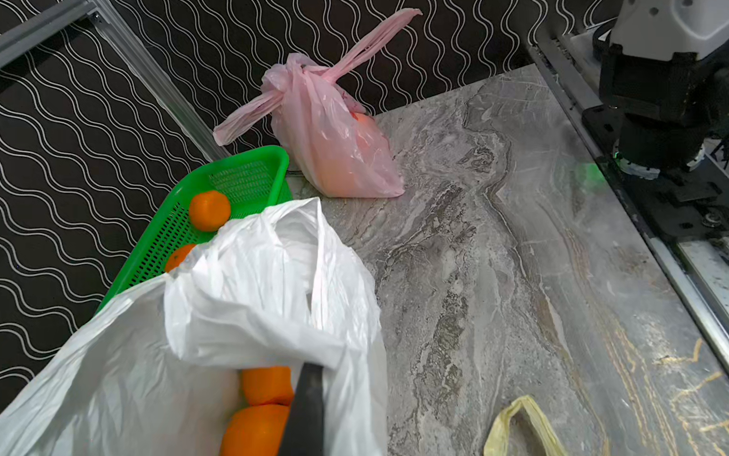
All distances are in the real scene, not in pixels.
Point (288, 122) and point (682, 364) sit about 0.492 meters from each other.
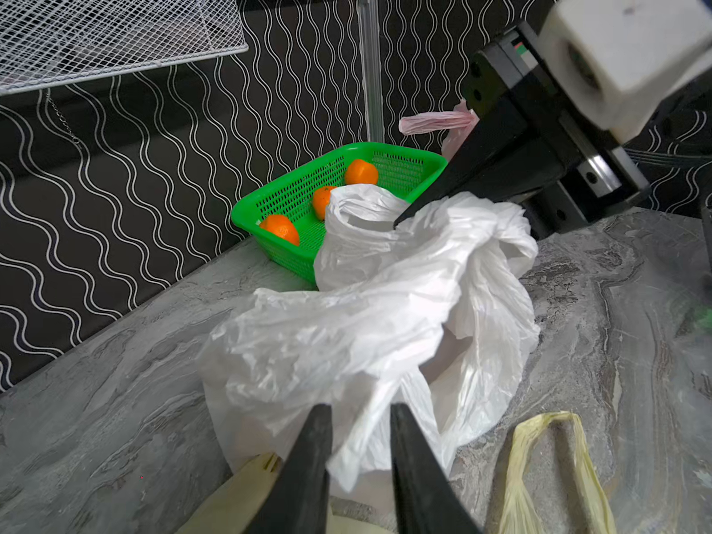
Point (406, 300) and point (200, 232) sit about 0.573 meters from each other.
